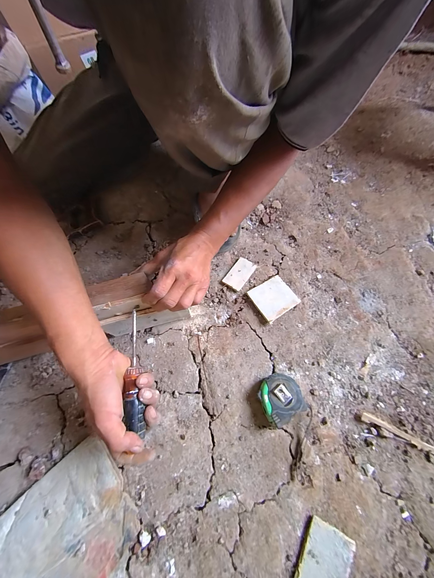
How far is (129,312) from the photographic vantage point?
372 mm

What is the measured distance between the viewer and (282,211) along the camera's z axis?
53.8cm

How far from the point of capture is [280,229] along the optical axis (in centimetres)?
52.0

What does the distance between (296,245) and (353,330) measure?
0.700 ft

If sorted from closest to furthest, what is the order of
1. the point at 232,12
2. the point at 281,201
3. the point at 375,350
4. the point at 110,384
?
the point at 232,12 < the point at 110,384 < the point at 375,350 < the point at 281,201

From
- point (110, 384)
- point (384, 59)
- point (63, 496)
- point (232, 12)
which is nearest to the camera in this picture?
point (232, 12)

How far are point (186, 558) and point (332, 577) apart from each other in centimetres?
19.6

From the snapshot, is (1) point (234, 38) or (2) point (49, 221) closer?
(1) point (234, 38)

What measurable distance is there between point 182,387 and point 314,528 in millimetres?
272

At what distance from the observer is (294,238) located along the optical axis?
19.90 inches

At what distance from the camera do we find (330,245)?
499 millimetres

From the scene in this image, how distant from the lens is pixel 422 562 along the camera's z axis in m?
0.305

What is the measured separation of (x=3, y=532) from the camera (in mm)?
314

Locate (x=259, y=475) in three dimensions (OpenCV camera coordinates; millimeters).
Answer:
(66, 292, 343)

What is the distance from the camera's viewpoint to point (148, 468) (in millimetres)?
349

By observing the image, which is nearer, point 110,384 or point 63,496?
point 110,384

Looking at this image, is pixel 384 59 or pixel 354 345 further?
pixel 354 345

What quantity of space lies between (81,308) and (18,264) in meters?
0.084

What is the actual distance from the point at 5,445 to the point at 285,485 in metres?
0.468

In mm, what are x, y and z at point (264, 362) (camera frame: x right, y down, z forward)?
(88, 138, 408)

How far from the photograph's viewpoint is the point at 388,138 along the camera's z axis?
0.623 m

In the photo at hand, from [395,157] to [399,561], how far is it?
32.60 inches

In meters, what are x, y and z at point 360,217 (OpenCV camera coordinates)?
(0.342, -0.171, 0.521)
